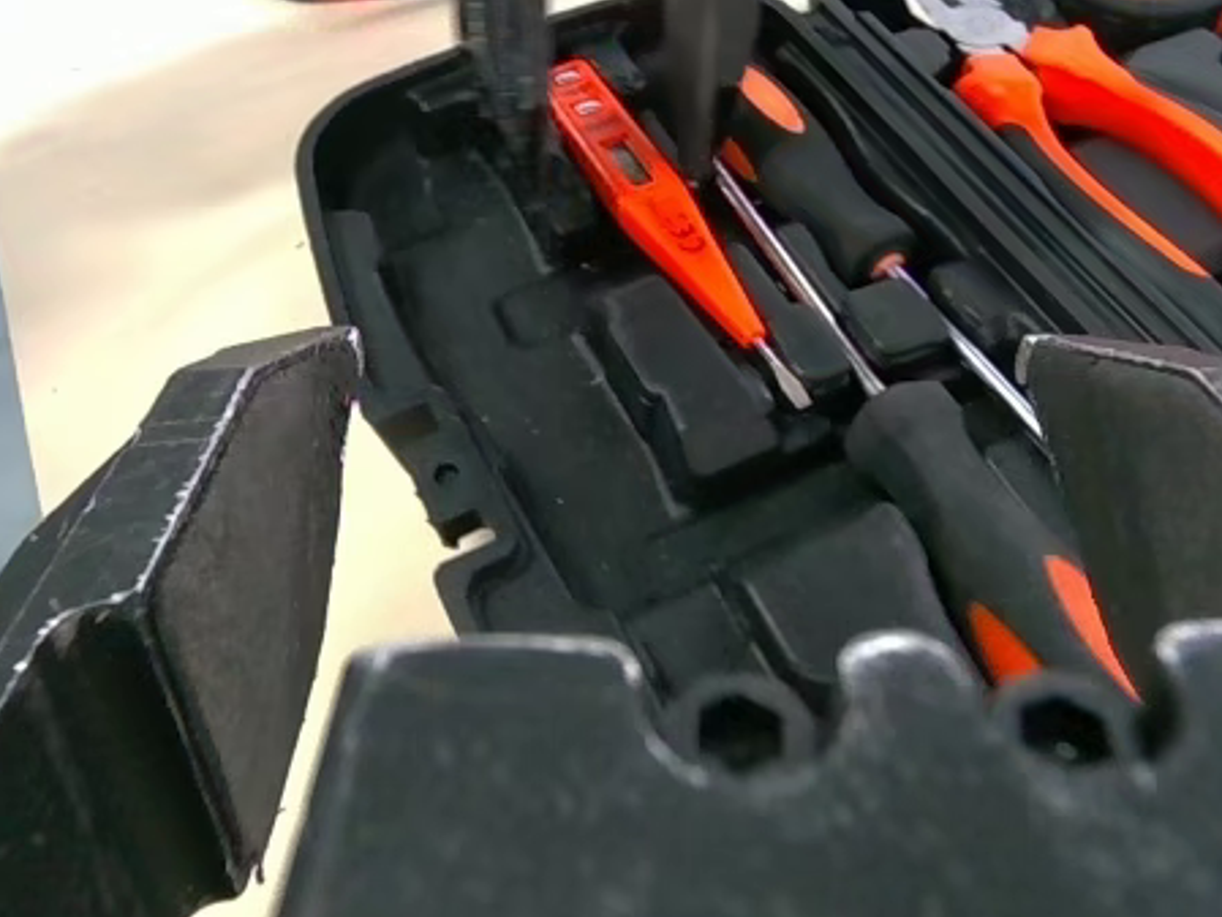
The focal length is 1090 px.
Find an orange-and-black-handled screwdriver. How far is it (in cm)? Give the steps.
Position in the image: (630, 175)
Edges: (649, 260), (705, 218)
Size in the image = sqrt((705 - 649)^2 + (260 - 218)^2) = 70 px
Actual size: about 1.6 cm
Depth = focal length * actual size / size in the image = 1090 * 1.6 / 70 = 24.9 cm
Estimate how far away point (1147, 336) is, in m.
0.222
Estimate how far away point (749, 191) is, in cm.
27.1
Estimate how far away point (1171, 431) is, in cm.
7.7
